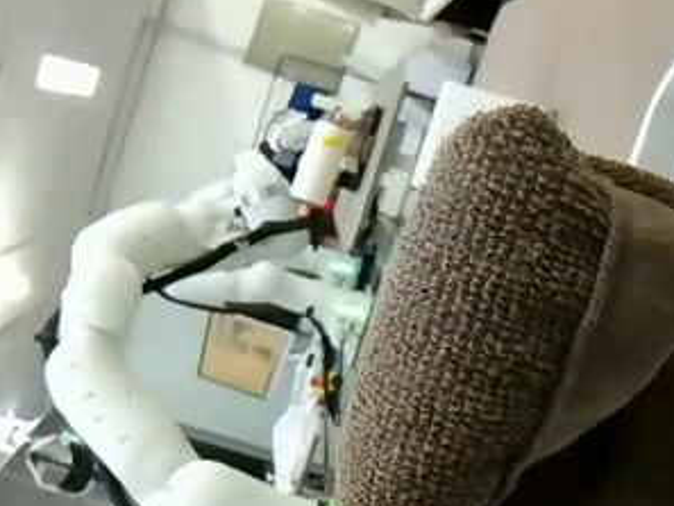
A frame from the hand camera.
Operator: If you measured straight from the spot at pixel x=445, y=395 to the spot at pixel x=650, y=293 with a ruler, what would you get? No need to be exact. Spell it out.
Robot: three centimetres
Operator: the camera and the spot at pixel x=445, y=395 less than 6.1 centimetres apart?
Robot: no
Operator: From where this photo was taken, how far away is the spot at pixel x=666, y=311? No need to be exact. Spell it out.
Robot: eleven centimetres
Operator: Give me the depth of the spot at pixel x=650, y=293. No need to be exact. Spell it out.
Robot: eleven centimetres
Operator: In this picture, how far from the camera is the spot at pixel x=400, y=357? No need to be exact. Spell it out.
Robot: eleven centimetres
Operator: Estimate how far from the lens the spot at pixel x=380, y=423 is. No need to be exact. Spell it out.
Robot: eleven centimetres
Operator: Depth reading at the spot at pixel x=423, y=441? No need to be exact. Spell it out.
Robot: ten centimetres
